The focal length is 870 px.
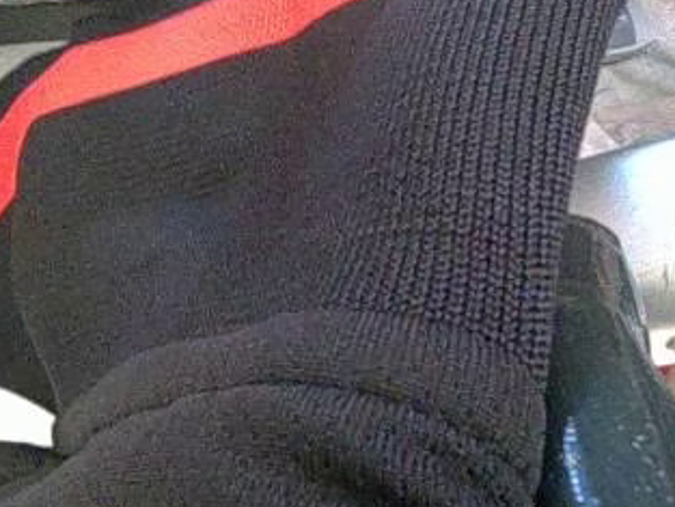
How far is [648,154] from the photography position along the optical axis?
13.35 inches

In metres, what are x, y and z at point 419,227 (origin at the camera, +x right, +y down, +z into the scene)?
(0.006, -0.002, 0.064)

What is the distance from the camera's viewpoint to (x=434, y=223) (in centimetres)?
6.4

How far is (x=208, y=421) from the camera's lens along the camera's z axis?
6.3cm

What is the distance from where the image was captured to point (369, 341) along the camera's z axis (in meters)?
0.06

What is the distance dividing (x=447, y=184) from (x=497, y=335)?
13 mm

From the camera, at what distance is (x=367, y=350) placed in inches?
2.36

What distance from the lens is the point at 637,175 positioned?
1.098 ft

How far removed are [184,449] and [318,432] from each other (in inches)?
0.44

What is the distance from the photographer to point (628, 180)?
0.34 m

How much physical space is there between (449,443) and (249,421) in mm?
15

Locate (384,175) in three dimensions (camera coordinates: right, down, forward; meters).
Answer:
(0.004, -0.006, 0.068)

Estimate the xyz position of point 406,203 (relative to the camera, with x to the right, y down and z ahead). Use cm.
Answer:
(0.5, -0.4, 6.6)

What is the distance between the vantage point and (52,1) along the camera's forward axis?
557 millimetres

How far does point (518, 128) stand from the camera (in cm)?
6.7
